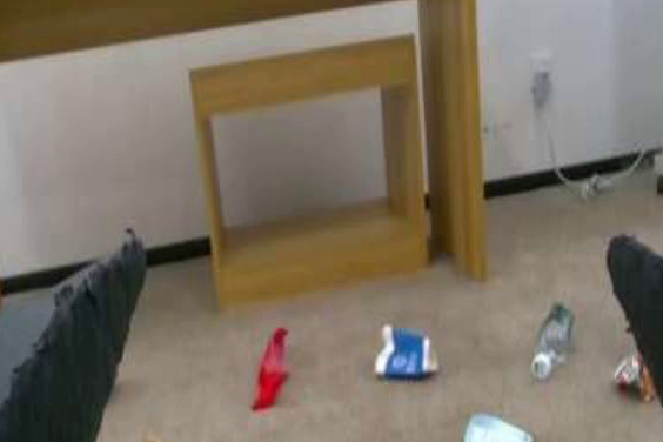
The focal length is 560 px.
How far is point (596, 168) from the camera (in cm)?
210.0
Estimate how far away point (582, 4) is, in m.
1.979
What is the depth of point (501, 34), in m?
1.958
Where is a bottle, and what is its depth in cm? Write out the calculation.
Location: (554, 340)
Edges: (545, 379), (563, 304)
Size in the image = √((563 − 545)² + (379 − 304)²) = 77 px
Physical size ≈ 14.3 cm
Depth = focal length × physical size / size in the image = 560 × 14.3 / 77 = 104.0 cm
